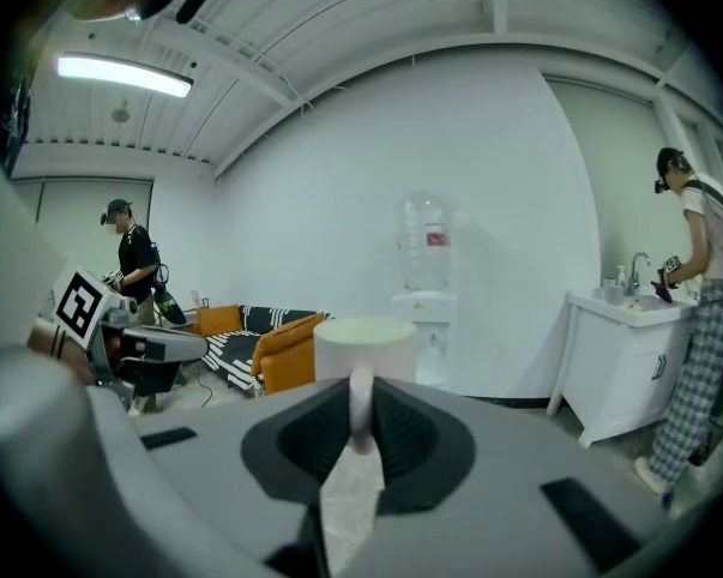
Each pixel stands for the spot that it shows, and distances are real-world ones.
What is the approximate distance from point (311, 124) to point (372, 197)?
3.911ft

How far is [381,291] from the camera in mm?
1266

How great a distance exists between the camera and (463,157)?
35.97 inches

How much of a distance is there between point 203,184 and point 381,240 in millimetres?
3088

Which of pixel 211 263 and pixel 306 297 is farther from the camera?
pixel 211 263

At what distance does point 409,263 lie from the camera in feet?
2.793

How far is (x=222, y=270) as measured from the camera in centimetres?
238.1

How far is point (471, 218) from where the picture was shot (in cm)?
95.0

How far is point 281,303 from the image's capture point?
5.850ft

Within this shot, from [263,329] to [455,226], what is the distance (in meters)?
1.999

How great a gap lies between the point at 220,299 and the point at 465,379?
3129 mm

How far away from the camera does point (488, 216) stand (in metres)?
0.903

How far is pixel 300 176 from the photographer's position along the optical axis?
153.3cm

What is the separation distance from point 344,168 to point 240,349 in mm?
1788

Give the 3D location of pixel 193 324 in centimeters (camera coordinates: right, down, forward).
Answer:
(-202.9, 43.0, 170.2)

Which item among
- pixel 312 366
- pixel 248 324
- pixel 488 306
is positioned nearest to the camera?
pixel 488 306

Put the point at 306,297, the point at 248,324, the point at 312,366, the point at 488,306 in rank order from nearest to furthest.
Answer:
the point at 488,306 < the point at 312,366 < the point at 306,297 < the point at 248,324

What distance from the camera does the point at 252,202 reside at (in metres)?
1.924

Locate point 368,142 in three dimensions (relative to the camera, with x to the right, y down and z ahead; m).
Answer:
(0.059, -1.150, 1.190)

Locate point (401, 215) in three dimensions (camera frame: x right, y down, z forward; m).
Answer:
(0.200, -0.371, 0.864)

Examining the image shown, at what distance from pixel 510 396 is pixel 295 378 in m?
1.427

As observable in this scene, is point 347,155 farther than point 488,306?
Yes
